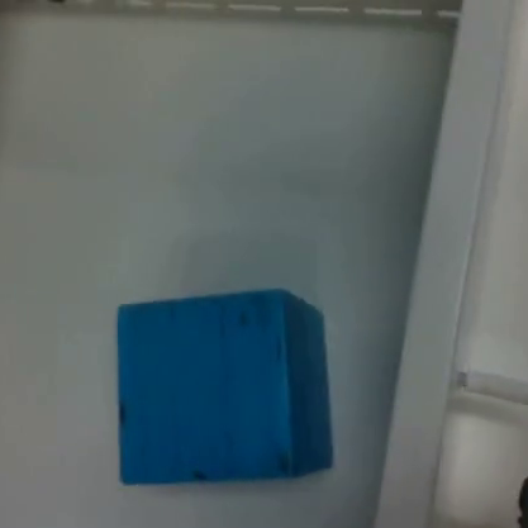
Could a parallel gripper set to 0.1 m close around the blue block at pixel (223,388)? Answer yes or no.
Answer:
yes
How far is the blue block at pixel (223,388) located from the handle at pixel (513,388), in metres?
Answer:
0.090 m
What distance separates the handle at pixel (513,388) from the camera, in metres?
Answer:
0.238 m
